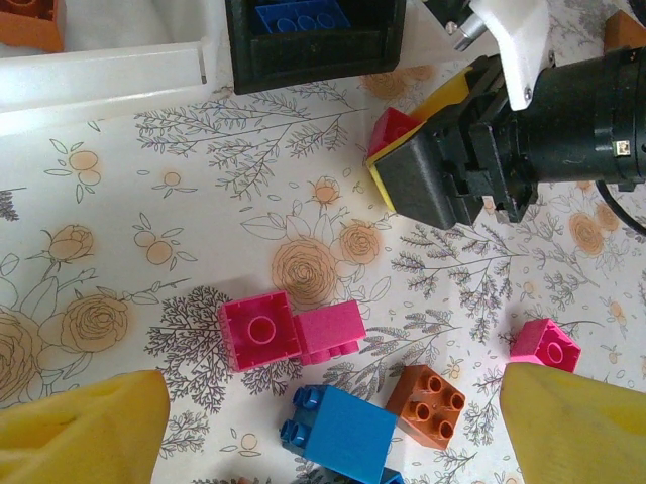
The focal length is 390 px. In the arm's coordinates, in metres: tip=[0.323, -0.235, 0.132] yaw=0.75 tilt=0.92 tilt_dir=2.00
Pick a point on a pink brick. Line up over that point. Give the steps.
Pink brick: at (543, 343)
Spot straight below the gripper: (242, 399)
Gap right in the picture ≈ 0.187 m
Gap up in the picture ≈ 0.032 m
Picture right, in the arm's axes = (cos(yaw), sin(yaw)) = (cos(0.75), sin(0.75)) = (0.732, 0.682)
Picture up, in the arm's axes = (-sin(yaw), cos(yaw)) = (-0.682, 0.732)
Move = gap right * picture right + gap up * picture up = 0.187 * (0.732, 0.682) + 0.032 * (-0.682, 0.732) = (0.115, 0.151) m
Goal = tip + move = (0.323, -0.235) + (0.115, 0.151) = (0.438, -0.084) m
Length of the move = sqrt(0.115^2 + 0.151^2) = 0.190 m
Lined up already (within 0.02 m)? 0.190 >= 0.02, so no
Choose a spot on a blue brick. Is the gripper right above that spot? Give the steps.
Blue brick: at (337, 431)
Spot straight below the gripper: (242, 399)
Gap right in the picture ≈ 0.037 m
Gap up in the picture ≈ -0.014 m
Picture right, in the arm's axes = (cos(yaw), sin(yaw)) = (cos(0.75), sin(0.75)) = (0.732, 0.682)
Picture up, in the arm's axes = (-sin(yaw), cos(yaw)) = (-0.682, 0.732)
Move = gap right * picture right + gap up * picture up = 0.037 * (0.732, 0.682) + (-0.014) * (-0.682, 0.732) = (0.037, 0.015) m
Goal = tip + move = (0.323, -0.235) + (0.037, 0.015) = (0.360, -0.220) m
Length of the move = sqrt(0.037^2 + 0.015^2) = 0.040 m
Lined up (within 0.02 m)? 0.040 >= 0.02, so no
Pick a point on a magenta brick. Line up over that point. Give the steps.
Magenta brick: at (258, 332)
Spot straight below the gripper: (242, 399)
Gap right in the picture ≈ 0.002 m
Gap up in the picture ≈ 0.028 m
Picture right, in the arm's axes = (cos(yaw), sin(yaw)) = (cos(0.75), sin(0.75)) = (0.732, 0.682)
Picture up, in the arm's axes = (-sin(yaw), cos(yaw)) = (-0.682, 0.732)
Move = gap right * picture right + gap up * picture up = 0.002 * (0.732, 0.682) + 0.028 * (-0.682, 0.732) = (-0.018, 0.022) m
Goal = tip + move = (0.323, -0.235) + (-0.018, 0.022) = (0.305, -0.213) m
Length of the move = sqrt((-0.018)^2 + 0.022^2) = 0.028 m
Lined up already (within 0.02 m)? 0.028 >= 0.02, so no
